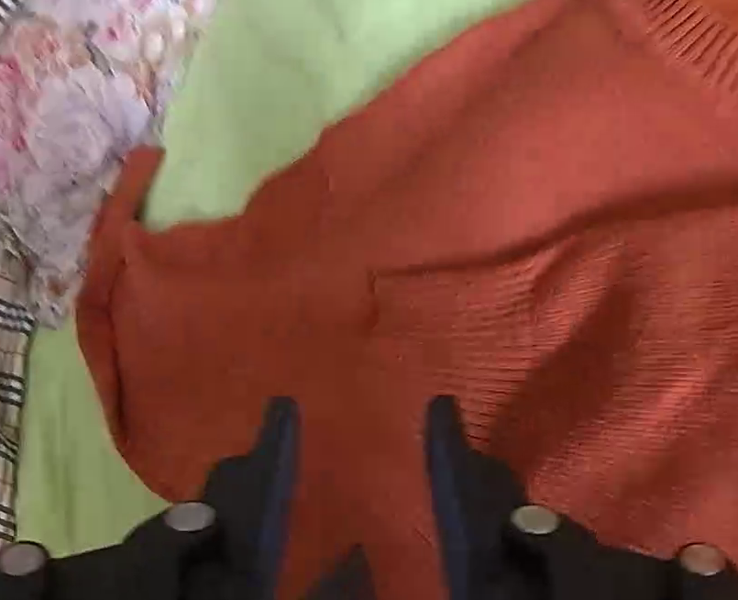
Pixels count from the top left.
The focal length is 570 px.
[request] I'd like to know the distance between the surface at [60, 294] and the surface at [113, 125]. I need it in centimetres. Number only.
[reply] 16.6
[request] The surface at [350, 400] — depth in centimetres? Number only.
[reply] 19.8
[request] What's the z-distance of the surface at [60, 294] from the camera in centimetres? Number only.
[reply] 47.9
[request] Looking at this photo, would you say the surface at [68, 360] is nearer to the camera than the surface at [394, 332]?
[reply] No.
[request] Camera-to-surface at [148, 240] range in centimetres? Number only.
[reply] 35.5
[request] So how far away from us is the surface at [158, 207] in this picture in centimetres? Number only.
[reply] 39.2
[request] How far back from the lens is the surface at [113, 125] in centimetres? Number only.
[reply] 46.2
